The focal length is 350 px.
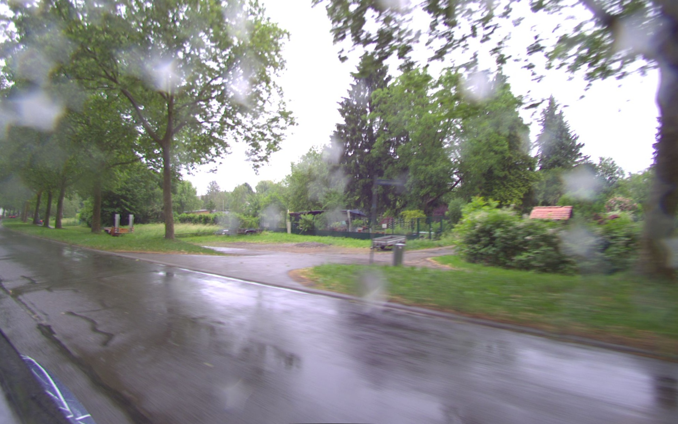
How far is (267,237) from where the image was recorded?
33.4 meters

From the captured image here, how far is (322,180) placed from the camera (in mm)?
48071

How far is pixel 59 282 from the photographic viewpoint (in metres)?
7.95

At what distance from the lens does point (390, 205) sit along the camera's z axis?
1737 inches

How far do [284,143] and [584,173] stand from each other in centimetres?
4181

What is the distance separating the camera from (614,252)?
11.6 m

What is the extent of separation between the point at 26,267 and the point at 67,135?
2090cm

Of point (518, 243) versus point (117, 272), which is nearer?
point (117, 272)

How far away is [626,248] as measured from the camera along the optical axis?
11804 mm

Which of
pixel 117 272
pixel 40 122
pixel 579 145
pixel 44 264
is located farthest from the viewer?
pixel 579 145

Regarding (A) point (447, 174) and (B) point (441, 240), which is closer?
(B) point (441, 240)

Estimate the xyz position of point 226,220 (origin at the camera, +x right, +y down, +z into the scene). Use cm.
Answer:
(-1465, 131, 4834)

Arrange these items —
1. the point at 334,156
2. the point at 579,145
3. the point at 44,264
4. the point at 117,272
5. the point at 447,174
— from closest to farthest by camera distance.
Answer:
the point at 117,272, the point at 44,264, the point at 447,174, the point at 334,156, the point at 579,145

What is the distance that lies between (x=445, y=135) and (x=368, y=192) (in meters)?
11.0

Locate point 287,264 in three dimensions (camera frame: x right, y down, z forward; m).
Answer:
(-1.47, 1.64, 11.11)

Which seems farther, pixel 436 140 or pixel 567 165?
pixel 567 165

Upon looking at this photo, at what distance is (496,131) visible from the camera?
110 ft

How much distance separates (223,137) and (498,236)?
1379cm

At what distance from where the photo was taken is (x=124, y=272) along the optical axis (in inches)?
371

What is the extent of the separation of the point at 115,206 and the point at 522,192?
54.1 m

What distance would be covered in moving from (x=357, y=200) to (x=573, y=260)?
102 feet

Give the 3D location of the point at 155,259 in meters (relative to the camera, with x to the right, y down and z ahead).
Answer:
(-6.07, 1.61, 12.02)

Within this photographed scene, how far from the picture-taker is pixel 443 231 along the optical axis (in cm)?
2808
